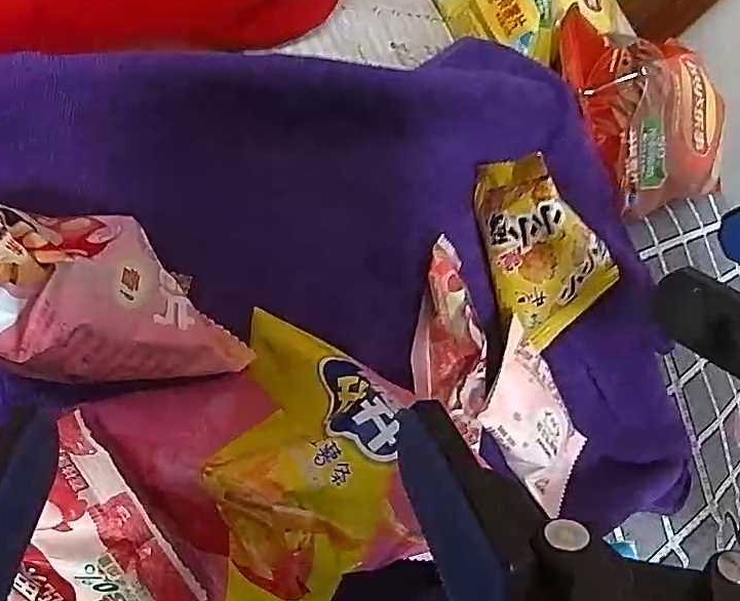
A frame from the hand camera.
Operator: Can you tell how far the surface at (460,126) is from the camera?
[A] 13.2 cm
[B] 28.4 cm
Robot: B
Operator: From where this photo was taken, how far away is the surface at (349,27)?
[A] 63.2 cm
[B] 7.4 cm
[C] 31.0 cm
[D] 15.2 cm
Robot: C
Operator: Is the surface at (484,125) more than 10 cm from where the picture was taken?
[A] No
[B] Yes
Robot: B
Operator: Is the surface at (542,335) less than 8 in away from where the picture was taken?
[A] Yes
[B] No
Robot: B
